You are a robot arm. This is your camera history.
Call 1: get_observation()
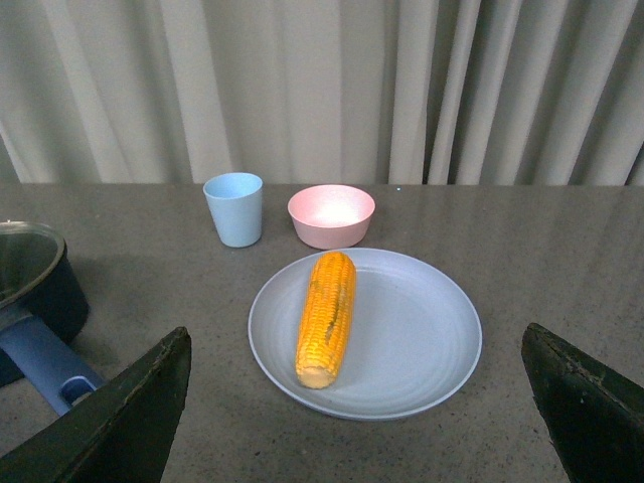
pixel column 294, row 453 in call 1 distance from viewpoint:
31 centimetres.
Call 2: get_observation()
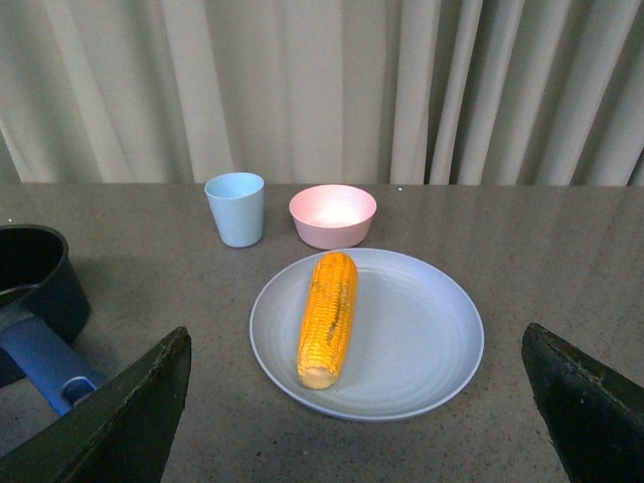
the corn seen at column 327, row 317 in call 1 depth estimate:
37 centimetres.
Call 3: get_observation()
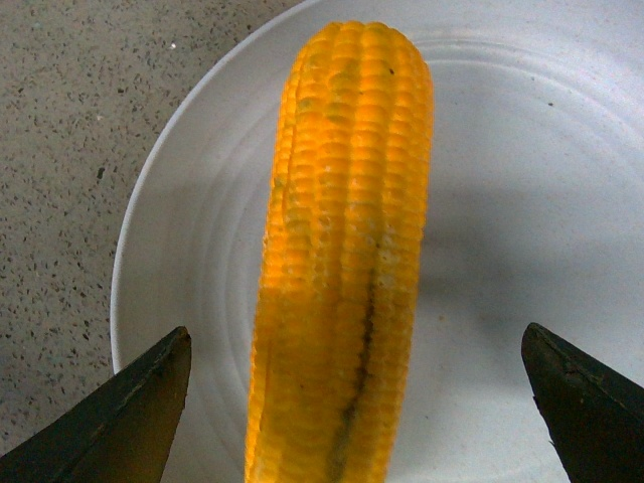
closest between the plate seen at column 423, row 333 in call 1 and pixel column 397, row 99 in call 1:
The plate seen at column 423, row 333 in call 1.
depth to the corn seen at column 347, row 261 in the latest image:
10 centimetres.
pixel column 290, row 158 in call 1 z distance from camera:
72 centimetres.
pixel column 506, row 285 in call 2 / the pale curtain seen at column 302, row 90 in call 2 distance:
42 centimetres.
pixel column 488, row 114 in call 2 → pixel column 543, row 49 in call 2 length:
11 centimetres.
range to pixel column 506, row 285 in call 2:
48 centimetres.
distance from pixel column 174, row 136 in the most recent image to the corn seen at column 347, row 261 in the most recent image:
8 centimetres.
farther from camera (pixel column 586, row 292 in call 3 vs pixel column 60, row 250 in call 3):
Pixel column 60, row 250 in call 3.
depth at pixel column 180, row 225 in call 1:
61 centimetres.
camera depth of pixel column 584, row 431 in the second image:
8 centimetres.
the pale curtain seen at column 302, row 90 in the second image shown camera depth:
63 centimetres.
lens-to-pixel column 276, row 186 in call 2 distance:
72 centimetres.
